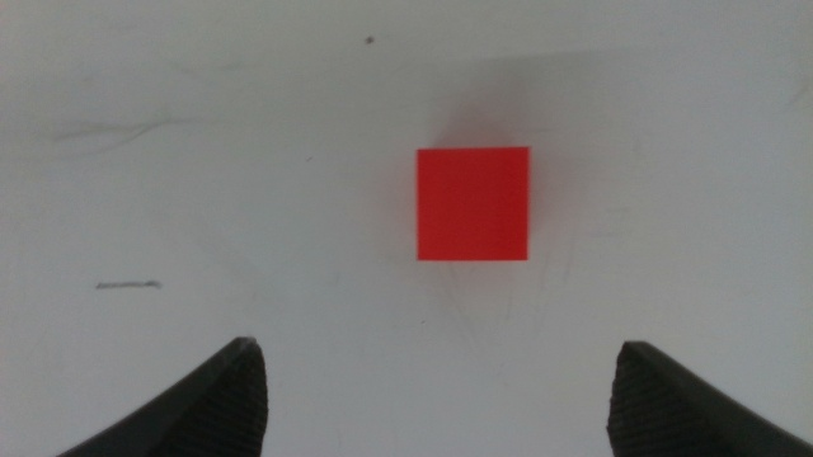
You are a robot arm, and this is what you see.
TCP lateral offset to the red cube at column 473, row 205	Right: 2 centimeters.
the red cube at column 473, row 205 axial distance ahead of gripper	14 centimeters.
